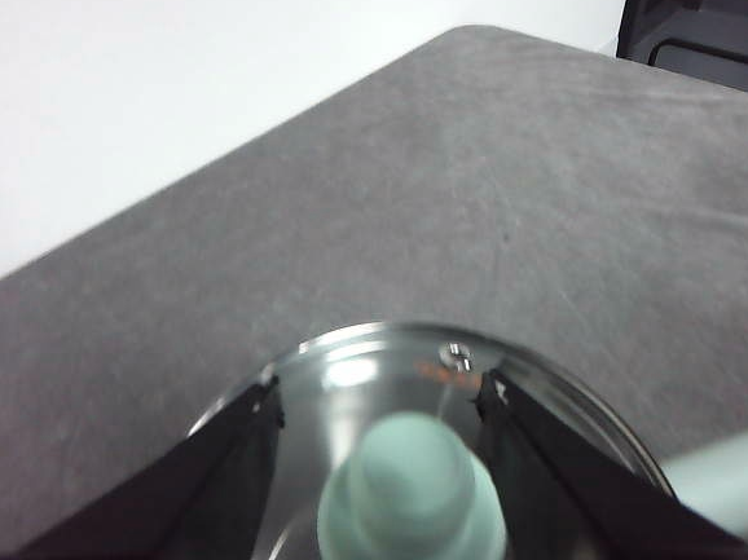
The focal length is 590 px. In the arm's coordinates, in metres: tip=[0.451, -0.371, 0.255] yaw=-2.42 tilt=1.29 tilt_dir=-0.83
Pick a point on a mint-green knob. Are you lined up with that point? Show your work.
Mint-green knob: pixel (413, 488)
Going straight down, the gripper lands at: (395, 469)
Offset right in the picture: about 0.004 m
Offset up in the picture: about -0.003 m
Picture right, in the arm's axes = (cos(yaw), sin(yaw)) = (cos(-2.42), sin(-2.42)) = (-0.751, -0.661)
Picture up, in the arm's axes = (-sin(yaw), cos(yaw)) = (0.661, -0.751)
Move = offset right * picture right + offset up * picture up = 0.004 * (-0.751, -0.661) + (-0.003) * (0.661, -0.751) = (-0.005, 0.000) m
Goal = tip + move = (0.451, -0.371) + (-0.005, 0.000) = (0.446, -0.371) m
Length of the move = sqrt((-0.005)^2 + 0.000^2) = 0.005 m
Lined up (within 0.02 m)? 0.005 < 0.02, so yes
